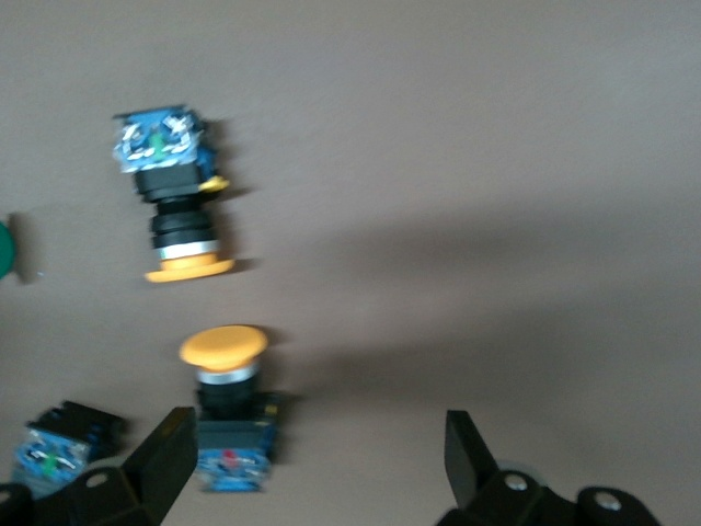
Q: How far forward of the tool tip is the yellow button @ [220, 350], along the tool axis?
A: Approx. 41 millimetres.
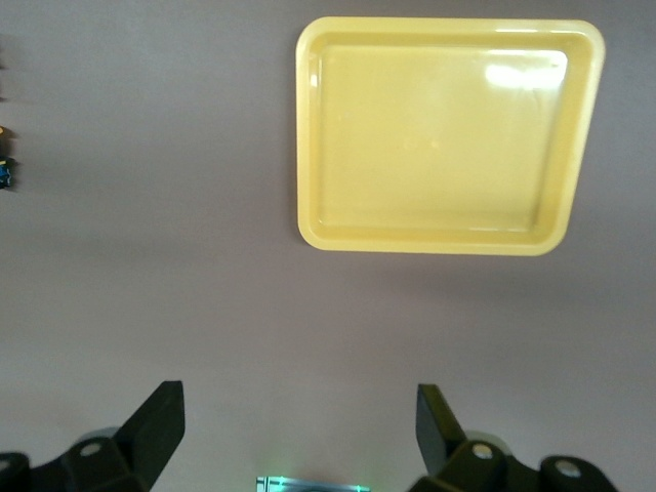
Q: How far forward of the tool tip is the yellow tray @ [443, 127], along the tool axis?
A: Approx. 335 millimetres.
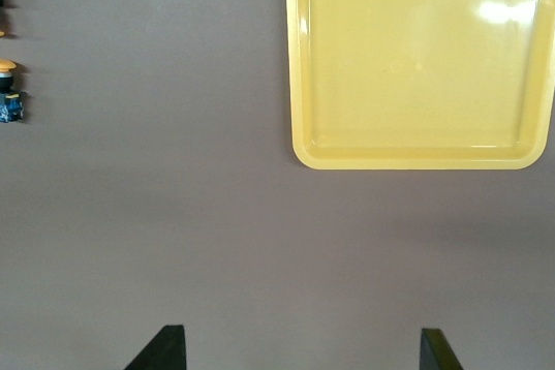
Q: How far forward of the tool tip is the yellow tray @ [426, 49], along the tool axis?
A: Approx. 374 millimetres.
